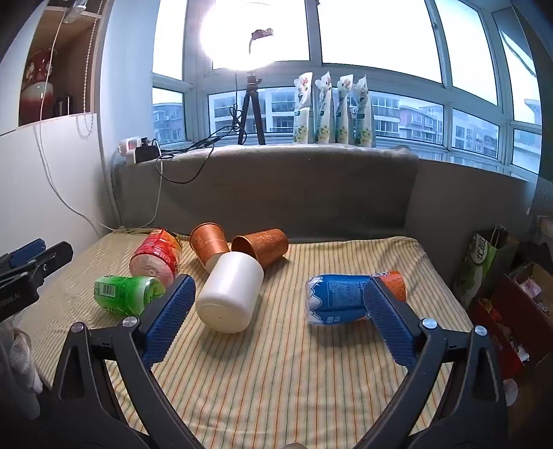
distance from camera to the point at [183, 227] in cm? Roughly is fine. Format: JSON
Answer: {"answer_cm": 52}
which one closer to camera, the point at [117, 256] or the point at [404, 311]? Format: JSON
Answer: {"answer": "point at [404, 311]"}
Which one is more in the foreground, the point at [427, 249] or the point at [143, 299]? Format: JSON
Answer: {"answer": "point at [143, 299]"}
